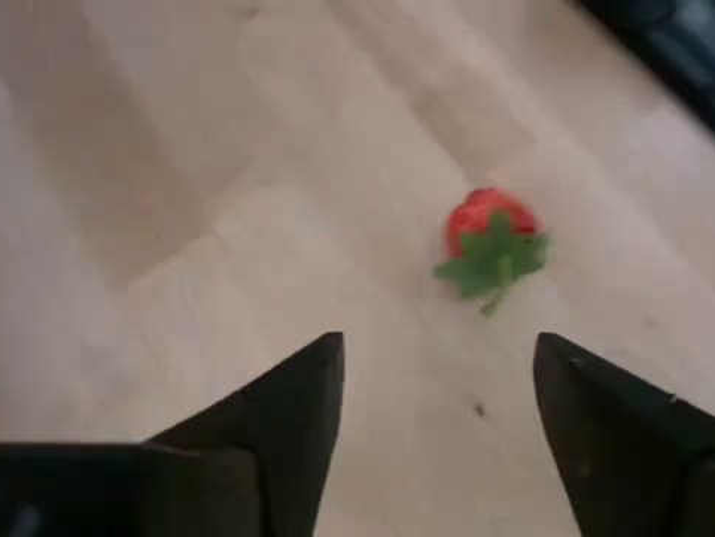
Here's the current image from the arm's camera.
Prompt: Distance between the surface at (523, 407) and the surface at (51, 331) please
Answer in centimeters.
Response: 17.2 centimeters

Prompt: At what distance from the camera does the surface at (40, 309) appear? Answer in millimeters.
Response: 189 millimeters

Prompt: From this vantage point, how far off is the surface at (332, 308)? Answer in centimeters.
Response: 17.6 centimeters

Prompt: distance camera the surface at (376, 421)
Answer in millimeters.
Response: 161 millimeters

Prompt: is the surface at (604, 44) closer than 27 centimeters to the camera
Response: Yes

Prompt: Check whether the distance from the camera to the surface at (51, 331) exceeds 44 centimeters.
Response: No

